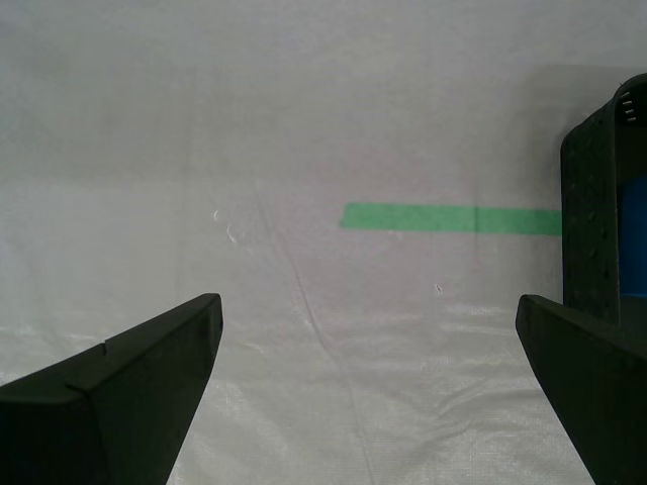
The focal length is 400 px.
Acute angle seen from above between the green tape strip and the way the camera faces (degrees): 84 deg
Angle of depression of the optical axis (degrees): 83 deg
